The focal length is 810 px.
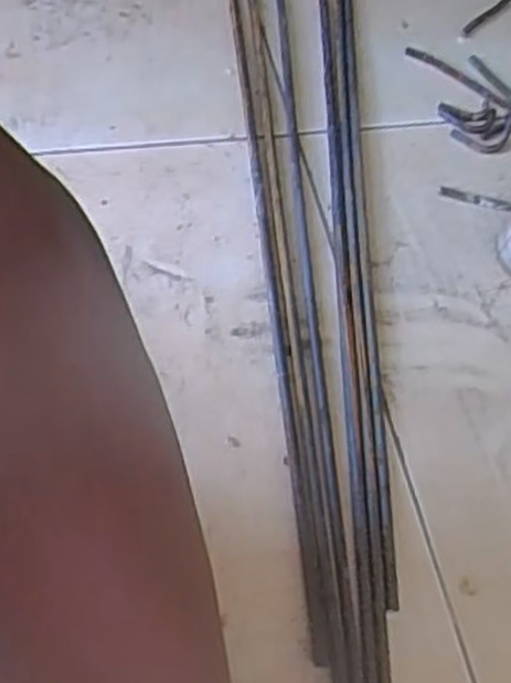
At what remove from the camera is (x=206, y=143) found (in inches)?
27.01

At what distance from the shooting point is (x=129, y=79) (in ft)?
2.285

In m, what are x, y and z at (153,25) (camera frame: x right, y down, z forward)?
(-0.091, -0.279, 0.734)

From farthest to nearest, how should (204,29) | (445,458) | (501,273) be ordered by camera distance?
(204,29) → (501,273) → (445,458)

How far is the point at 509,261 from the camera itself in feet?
2.148

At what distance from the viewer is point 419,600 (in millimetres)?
534

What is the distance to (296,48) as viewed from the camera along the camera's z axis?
74.6cm

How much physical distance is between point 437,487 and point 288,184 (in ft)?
0.897

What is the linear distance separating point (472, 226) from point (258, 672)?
0.397 meters

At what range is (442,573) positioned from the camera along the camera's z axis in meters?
0.548

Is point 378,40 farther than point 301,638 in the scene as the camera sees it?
Yes

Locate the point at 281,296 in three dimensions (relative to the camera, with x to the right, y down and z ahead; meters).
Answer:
(0.020, -0.034, 0.631)

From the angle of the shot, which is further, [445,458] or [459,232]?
[459,232]

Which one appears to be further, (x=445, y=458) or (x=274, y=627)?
(x=445, y=458)

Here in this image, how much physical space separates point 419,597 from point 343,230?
0.291m

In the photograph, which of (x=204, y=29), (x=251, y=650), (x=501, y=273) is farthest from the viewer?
(x=204, y=29)

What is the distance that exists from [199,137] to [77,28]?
151mm

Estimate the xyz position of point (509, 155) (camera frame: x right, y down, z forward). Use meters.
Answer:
(0.219, -0.160, 0.731)

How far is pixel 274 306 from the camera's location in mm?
626

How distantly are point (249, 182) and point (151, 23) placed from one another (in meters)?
0.187

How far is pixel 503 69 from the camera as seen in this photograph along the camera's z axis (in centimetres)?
77.5

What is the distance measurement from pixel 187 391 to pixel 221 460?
0.185ft

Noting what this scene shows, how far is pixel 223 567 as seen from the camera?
528mm
